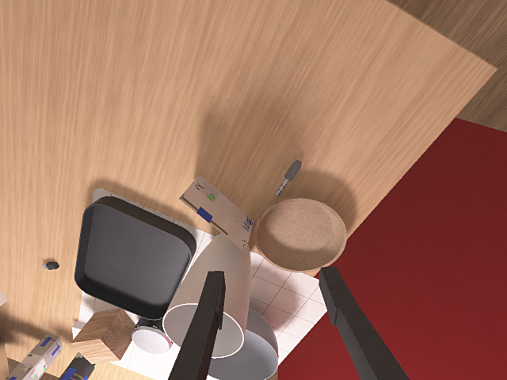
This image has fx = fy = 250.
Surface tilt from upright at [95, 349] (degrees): 90 degrees
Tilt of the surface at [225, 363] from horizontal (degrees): 74 degrees
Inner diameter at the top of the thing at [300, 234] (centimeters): 12.0 cm
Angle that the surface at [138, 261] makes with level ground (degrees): 0 degrees
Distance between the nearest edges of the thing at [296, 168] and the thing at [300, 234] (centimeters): 0.5 cm
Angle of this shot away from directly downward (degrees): 27 degrees
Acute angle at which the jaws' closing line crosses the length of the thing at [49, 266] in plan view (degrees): 9 degrees
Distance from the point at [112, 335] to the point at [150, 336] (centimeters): 7.3 cm
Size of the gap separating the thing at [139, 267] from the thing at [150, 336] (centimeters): 1.4 cm
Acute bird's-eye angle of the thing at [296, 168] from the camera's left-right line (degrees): 62 degrees
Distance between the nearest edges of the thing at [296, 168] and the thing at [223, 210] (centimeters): 5.9 cm
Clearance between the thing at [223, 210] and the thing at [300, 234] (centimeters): 0.5 cm
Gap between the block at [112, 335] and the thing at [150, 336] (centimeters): 0.8 cm
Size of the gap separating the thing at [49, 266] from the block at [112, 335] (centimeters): 13.1 cm
